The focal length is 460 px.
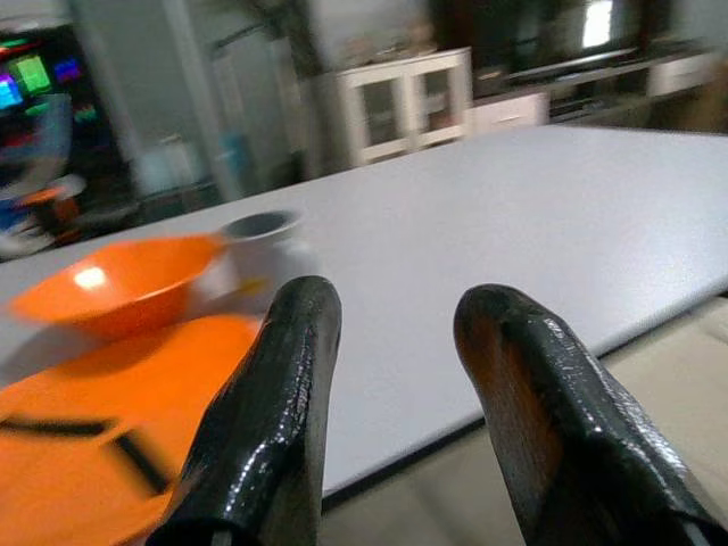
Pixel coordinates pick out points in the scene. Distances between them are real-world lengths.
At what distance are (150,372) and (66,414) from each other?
61 millimetres

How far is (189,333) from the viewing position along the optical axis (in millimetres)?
408

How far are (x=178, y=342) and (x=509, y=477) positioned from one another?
37.1 cm

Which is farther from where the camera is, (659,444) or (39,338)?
(39,338)

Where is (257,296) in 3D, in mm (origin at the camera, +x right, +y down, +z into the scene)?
(-101, 26, 437)

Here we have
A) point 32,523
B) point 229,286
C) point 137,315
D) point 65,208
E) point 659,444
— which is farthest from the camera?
point 65,208

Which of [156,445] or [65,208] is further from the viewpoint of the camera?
[65,208]

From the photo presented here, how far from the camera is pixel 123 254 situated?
0.506 m

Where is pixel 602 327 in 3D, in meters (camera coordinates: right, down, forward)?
(0.177, 0.044, 0.347)

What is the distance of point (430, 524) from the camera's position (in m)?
0.892

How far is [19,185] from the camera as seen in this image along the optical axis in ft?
3.152

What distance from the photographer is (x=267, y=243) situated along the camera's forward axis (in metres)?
0.413

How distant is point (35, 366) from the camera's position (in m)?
0.406

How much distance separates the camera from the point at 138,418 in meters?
0.319

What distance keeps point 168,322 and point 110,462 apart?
16.5 cm

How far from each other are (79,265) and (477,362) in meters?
0.512

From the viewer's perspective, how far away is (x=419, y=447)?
0.888 ft

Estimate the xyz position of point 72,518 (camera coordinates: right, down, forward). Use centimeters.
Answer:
(-15.5, 13.2, 24.6)

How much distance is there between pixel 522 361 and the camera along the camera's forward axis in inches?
2.76

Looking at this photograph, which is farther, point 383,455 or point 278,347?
point 383,455

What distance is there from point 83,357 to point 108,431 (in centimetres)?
11.7

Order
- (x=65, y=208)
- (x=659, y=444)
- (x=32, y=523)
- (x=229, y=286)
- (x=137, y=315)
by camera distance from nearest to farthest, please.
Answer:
1. (x=659, y=444)
2. (x=32, y=523)
3. (x=137, y=315)
4. (x=229, y=286)
5. (x=65, y=208)
